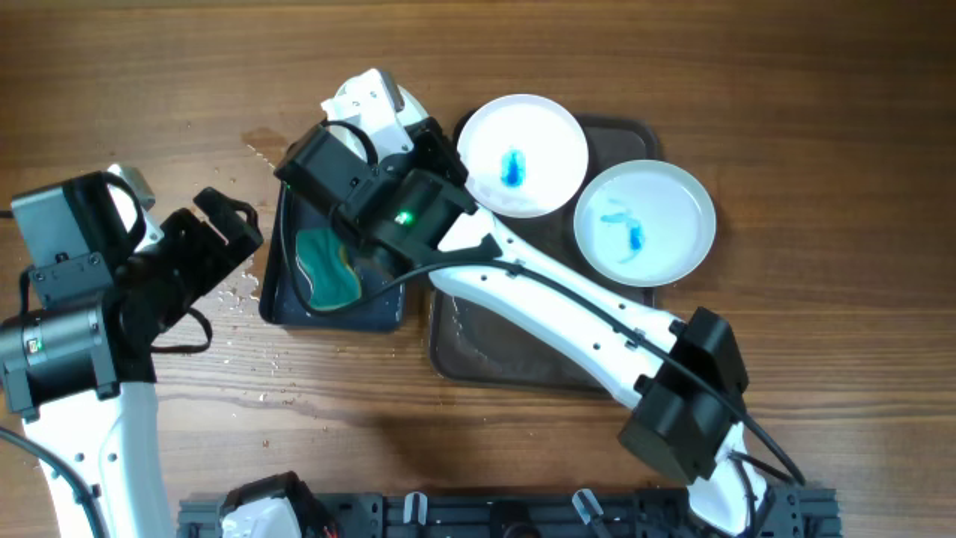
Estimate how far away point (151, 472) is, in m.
0.431
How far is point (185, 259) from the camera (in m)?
0.570
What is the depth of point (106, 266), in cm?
46.3
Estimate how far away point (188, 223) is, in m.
0.573
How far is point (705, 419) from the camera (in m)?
0.493
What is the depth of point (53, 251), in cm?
45.5
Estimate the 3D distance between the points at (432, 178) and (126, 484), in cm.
28.5
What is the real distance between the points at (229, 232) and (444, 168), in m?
0.202
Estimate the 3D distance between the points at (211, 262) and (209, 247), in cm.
1.3
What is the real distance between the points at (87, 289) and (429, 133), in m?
0.307
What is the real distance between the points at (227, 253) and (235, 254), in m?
0.009
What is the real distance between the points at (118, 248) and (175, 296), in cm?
6.8
